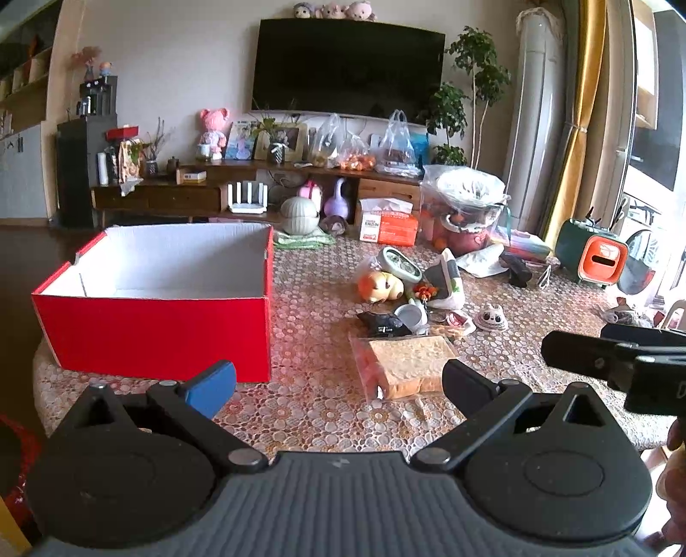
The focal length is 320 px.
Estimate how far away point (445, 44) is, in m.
1.52
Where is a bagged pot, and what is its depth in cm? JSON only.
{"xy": [465, 214], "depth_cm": 69.8}
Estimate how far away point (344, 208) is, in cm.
185.1
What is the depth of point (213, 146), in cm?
189.7
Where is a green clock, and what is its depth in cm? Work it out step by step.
Location: (401, 266)
Edge pixels: (378, 251), (420, 280)
Span in the image = sqrt((420 - 378)^2 + (280 - 251)^2) = 51 px
Real span ≈ 8.3 cm
Depth = focal length * real span / span in the image = 320 * 8.3 / 51 = 52.1 cm
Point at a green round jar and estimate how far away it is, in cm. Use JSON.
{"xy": [298, 214], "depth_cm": 67.4}
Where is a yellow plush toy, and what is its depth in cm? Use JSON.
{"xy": [382, 287], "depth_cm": 46.8}
